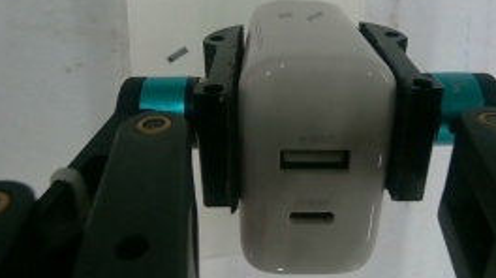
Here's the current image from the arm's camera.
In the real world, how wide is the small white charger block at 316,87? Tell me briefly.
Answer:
The small white charger block at 316,87 is roughly 3.1 cm across.
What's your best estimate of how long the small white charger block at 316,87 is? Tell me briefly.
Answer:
Measured along its longest side, the small white charger block at 316,87 is about 7.0 cm.
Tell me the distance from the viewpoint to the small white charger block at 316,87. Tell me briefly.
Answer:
The distance between the lens and the small white charger block at 316,87 is 8.2 cm.
